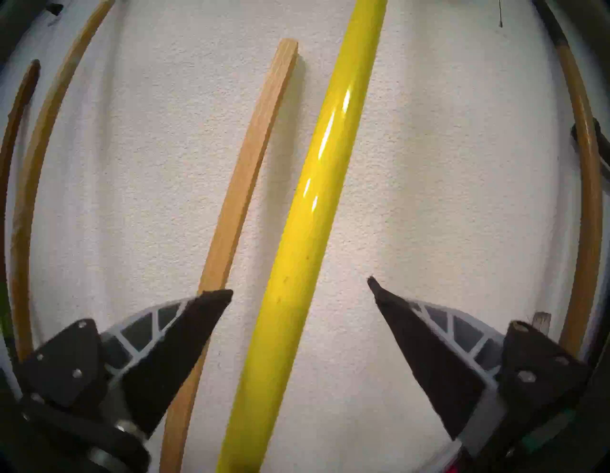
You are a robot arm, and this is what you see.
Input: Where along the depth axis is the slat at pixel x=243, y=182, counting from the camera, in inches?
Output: 8.4 inches.
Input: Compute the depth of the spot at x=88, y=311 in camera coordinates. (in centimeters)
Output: 27.3 centimeters.
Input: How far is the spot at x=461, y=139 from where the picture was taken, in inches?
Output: 10.2 inches.
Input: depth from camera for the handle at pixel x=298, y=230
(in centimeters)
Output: 9.9 centimeters.
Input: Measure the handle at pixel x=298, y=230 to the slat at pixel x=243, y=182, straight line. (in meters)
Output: 0.133 meters.
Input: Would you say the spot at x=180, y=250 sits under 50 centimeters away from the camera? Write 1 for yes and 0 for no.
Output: 1
